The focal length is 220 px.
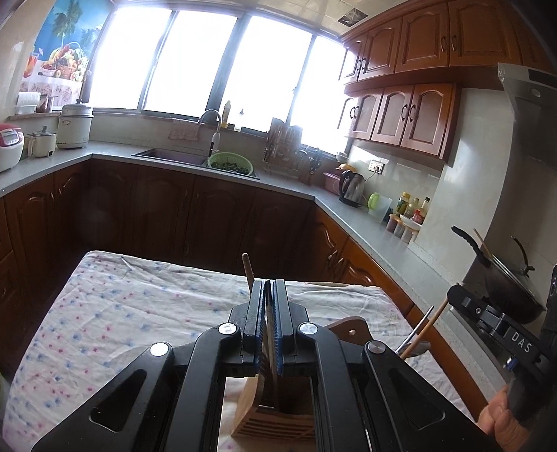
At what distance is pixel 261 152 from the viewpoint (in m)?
1.686

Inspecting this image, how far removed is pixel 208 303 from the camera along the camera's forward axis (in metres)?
0.375

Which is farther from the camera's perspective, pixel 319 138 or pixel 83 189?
pixel 319 138

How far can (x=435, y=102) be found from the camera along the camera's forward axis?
78.4 centimetres

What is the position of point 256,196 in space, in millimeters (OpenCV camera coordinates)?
(-127, -174, 1278)

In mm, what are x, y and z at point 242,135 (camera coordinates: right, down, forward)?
(-274, -714, 1619)

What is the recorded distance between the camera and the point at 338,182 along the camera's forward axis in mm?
1551

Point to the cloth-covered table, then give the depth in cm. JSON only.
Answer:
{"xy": [115, 310], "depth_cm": 27.1}

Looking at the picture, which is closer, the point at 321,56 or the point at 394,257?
the point at 394,257

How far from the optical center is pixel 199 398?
0.144 ft

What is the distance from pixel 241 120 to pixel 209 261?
112.5 cm

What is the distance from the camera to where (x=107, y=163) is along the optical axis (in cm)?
97.8

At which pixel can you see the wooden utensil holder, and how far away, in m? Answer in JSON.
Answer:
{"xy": [273, 418], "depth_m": 0.133}

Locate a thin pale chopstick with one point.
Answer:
(273,357)

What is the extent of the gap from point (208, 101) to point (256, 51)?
2.133 feet

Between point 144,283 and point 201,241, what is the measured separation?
3.268 ft

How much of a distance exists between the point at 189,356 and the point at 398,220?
1230 mm

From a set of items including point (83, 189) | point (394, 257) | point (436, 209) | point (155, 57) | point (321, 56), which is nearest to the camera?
point (394, 257)

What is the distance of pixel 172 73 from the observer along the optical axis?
1442 mm

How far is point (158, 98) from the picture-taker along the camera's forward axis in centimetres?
150.5
